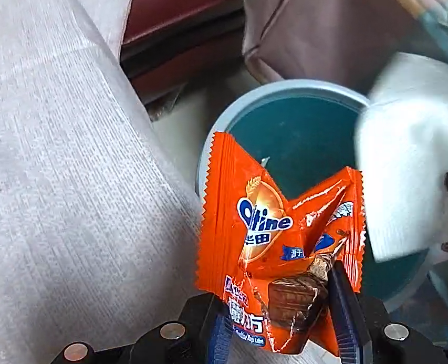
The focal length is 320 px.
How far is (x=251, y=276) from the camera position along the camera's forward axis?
0.357 feet

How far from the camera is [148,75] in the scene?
57.0 centimetres

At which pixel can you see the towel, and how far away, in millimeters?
(417, 145), 184 millimeters

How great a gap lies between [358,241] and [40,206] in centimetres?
16.3

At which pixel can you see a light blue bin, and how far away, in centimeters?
(291, 90), 30.3 centimeters

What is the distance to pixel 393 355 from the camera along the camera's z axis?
6.2 centimetres

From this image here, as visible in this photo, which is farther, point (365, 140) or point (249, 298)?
point (365, 140)

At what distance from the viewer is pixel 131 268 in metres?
0.155

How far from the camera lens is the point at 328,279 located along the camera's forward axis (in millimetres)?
103

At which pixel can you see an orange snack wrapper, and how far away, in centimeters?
[275, 239], 11.5 centimeters

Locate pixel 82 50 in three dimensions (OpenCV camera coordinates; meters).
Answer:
(-0.110, -0.098, 0.214)

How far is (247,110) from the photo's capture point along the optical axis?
11.51 inches

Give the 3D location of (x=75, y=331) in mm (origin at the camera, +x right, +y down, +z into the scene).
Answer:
(-78, 72, 138)

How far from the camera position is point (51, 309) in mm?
140

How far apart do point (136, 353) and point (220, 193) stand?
0.203 ft

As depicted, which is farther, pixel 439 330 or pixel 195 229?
pixel 439 330

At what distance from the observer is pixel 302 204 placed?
124mm

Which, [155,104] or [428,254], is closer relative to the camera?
[428,254]

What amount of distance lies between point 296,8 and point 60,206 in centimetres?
31.8

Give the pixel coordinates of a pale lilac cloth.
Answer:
(2, 145)

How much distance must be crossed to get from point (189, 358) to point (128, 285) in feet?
0.295
